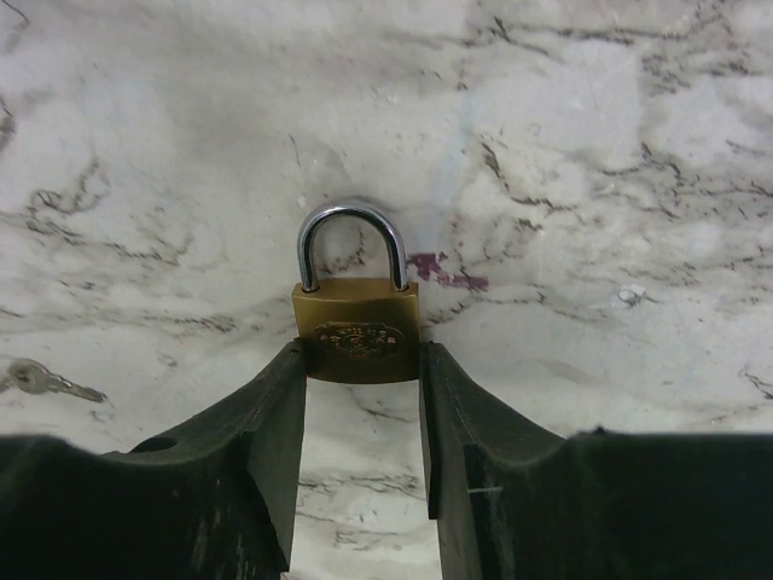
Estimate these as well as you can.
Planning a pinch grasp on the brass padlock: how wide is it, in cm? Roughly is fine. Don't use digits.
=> Four centimetres.
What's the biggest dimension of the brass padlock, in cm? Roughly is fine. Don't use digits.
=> Six centimetres.
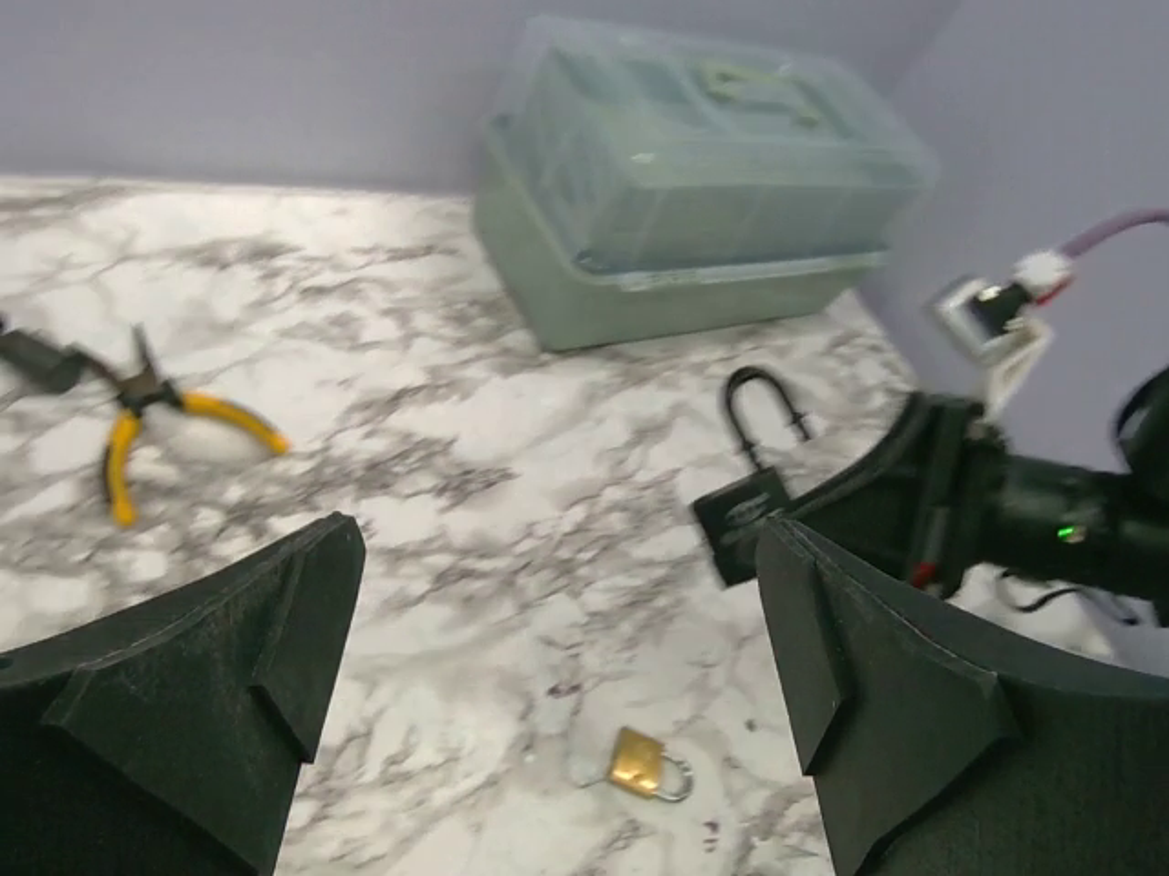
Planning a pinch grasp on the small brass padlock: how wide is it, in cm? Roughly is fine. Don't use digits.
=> Three centimetres.
